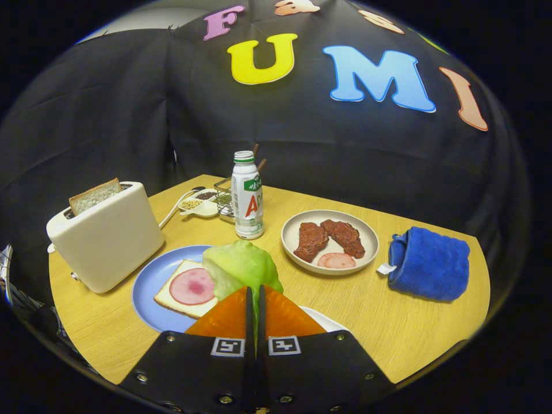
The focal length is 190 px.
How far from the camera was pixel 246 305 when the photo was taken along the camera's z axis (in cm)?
10.2

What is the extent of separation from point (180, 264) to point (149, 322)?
0.14 meters

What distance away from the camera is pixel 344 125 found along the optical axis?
20.01 inches

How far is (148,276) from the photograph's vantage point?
23.7cm

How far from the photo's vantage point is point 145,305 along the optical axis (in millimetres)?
186

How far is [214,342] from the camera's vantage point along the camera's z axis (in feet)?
0.18

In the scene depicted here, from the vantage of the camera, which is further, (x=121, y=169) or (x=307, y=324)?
(x=121, y=169)

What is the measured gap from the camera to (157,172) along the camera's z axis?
0.83 metres

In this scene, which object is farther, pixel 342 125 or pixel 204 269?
pixel 342 125

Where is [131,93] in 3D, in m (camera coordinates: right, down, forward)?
(-0.680, -0.663, 0.512)

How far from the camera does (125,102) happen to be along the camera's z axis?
507 mm

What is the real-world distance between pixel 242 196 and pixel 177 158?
73.6 cm

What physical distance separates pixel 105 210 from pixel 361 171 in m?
0.67

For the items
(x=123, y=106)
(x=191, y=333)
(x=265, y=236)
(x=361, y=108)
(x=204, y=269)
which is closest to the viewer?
(x=191, y=333)

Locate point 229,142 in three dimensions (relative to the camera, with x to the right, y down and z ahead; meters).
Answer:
(-0.185, -0.305, 0.698)

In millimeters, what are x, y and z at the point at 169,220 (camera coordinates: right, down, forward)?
(-285, 42, 439)

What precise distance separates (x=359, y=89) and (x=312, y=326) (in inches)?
25.94

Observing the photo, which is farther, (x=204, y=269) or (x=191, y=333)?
(x=204, y=269)

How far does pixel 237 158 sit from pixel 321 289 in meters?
0.30

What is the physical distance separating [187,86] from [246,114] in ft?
1.32

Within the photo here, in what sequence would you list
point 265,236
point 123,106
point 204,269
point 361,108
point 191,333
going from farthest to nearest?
point 123,106 > point 361,108 > point 265,236 > point 204,269 > point 191,333

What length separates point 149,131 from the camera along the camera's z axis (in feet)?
2.31

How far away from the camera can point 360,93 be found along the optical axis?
42.9 cm
